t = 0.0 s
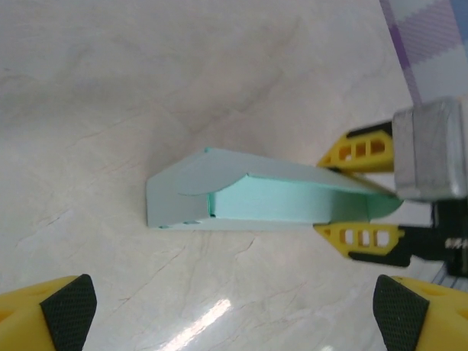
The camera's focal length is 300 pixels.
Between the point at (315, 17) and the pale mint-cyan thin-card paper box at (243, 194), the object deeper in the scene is the point at (315, 17).
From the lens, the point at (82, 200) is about 22 centimetres away.
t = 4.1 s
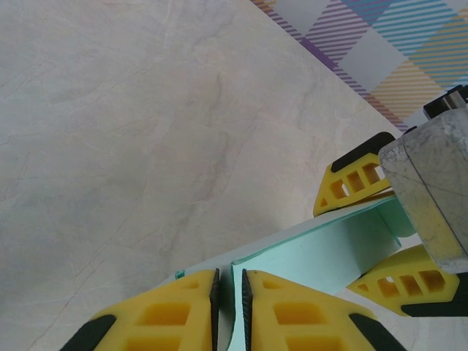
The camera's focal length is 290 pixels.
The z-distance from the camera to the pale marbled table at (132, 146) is 26 centimetres.
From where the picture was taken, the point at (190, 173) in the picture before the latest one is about 17 centimetres away.
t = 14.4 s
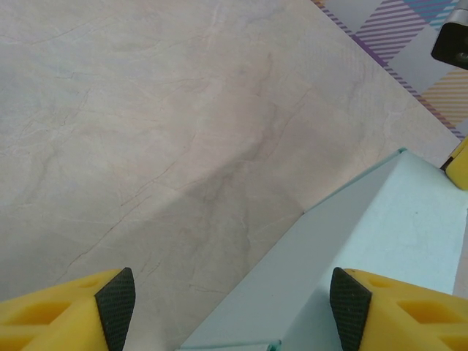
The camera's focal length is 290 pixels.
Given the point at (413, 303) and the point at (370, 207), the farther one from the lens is the point at (370, 207).
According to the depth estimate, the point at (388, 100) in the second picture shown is 57 centimetres from the camera.
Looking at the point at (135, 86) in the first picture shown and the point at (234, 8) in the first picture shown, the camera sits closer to the point at (135, 86) in the first picture shown.
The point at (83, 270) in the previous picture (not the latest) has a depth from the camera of 19 centimetres.
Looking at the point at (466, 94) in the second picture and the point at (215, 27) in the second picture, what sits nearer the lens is the point at (466, 94) in the second picture.
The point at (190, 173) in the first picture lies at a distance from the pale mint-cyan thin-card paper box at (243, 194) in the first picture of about 3 centimetres.
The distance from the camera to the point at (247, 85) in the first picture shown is 33 centimetres.
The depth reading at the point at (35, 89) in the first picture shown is 21 centimetres.
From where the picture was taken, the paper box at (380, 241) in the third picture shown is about 12 centimetres away.
